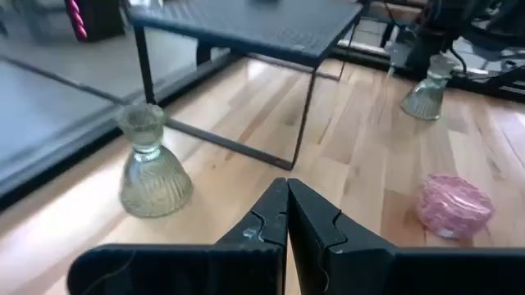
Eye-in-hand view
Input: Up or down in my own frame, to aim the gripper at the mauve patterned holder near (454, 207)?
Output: down
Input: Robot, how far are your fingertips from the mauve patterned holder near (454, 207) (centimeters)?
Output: 20.8
